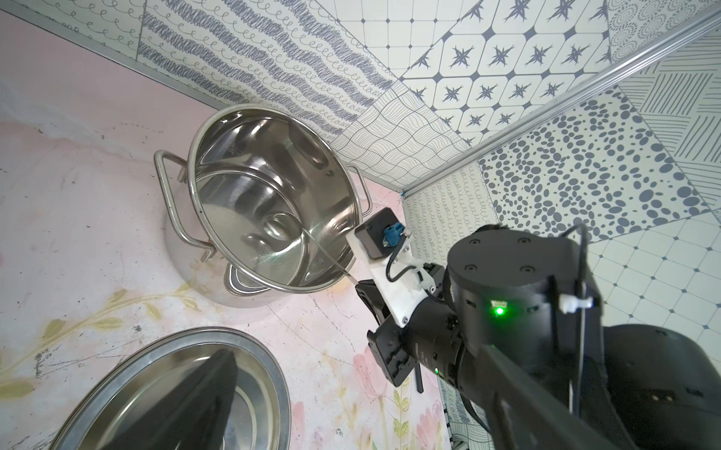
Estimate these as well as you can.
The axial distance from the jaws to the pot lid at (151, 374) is 13.5 centimeters.
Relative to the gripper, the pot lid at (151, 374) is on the left.
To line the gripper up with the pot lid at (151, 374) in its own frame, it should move 25.1 centimeters left and 21.2 centimeters down.
